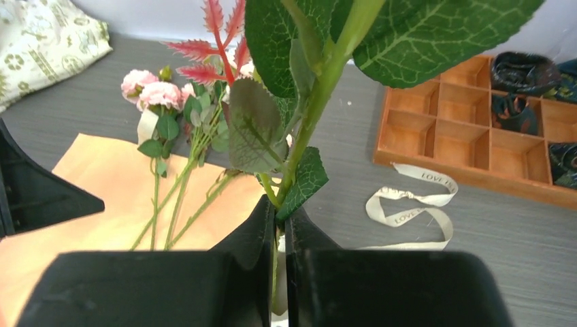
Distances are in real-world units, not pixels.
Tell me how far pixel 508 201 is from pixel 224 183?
46.6 cm

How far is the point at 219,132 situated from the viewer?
1.724 ft

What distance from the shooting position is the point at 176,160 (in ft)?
1.738

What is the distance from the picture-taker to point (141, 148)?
0.471m

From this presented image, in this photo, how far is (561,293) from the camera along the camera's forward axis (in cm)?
41.0

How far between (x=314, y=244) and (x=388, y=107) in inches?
18.65

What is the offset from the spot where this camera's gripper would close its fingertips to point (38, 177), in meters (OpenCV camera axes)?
(-0.222, -0.009, 0.116)

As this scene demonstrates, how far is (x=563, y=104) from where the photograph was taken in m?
0.492

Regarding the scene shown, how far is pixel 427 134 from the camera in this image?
519mm

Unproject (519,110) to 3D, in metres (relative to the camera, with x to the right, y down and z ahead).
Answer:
(0.375, -0.090, 0.465)

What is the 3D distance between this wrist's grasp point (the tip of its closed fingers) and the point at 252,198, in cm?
34.4

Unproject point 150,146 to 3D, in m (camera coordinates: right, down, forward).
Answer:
(-0.218, -0.034, 0.475)

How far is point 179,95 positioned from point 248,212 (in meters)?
0.257

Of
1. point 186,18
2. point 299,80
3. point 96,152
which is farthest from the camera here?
point 186,18

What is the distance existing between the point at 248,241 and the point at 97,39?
0.759m

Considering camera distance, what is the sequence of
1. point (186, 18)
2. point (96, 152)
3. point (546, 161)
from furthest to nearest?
point (186, 18), point (96, 152), point (546, 161)

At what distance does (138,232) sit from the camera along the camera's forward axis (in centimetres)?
47.3

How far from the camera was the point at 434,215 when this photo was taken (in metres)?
0.465

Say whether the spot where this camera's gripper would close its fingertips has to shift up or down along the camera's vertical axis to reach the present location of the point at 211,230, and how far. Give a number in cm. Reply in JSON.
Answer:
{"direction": "down", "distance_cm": 8.2}

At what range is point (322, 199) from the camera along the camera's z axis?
1.603 ft

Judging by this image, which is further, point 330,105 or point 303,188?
point 330,105

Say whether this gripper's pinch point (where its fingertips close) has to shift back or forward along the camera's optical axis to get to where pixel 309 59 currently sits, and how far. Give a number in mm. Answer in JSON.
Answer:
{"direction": "back", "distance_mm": 59}

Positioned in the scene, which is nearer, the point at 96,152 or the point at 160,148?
the point at 160,148

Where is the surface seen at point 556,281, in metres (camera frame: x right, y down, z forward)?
(0.388, 0.162, 0.417)

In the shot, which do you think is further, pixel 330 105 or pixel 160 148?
pixel 330 105

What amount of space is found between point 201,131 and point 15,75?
15.91 inches

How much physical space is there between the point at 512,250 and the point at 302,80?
0.506 m
